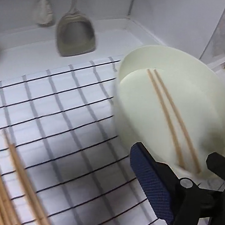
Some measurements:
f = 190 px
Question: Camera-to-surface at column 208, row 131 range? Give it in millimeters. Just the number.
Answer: 357

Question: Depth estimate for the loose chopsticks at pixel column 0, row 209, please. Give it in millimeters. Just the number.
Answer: 193

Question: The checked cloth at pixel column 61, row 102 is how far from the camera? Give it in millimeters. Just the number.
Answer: 324

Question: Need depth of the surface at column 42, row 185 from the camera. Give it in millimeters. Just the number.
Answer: 235

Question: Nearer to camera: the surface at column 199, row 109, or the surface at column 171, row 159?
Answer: surface at column 171, row 159

